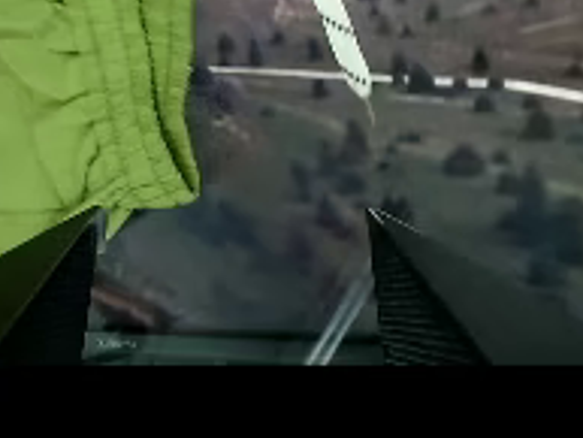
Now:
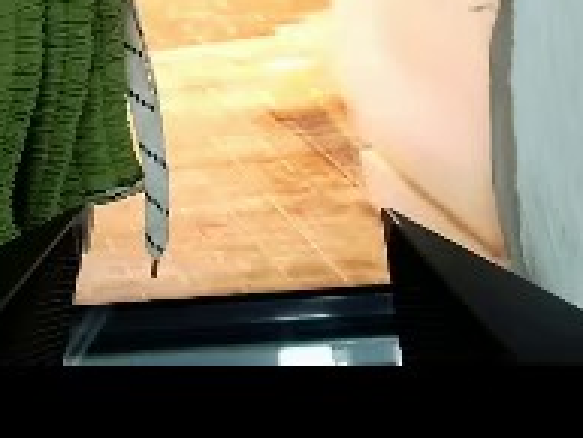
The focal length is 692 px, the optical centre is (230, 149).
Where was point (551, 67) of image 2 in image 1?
out of view
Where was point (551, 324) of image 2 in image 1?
on the gripper
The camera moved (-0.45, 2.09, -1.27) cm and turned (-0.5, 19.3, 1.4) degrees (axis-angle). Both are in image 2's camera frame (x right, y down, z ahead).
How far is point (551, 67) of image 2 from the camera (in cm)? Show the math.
Same point in image 1: out of view, so can't triangulate
Depth ~ 27.8 cm
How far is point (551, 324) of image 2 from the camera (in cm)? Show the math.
Same point in image 1: it moves with the camera, so can't triangulate
Depth ~ 10.3 cm
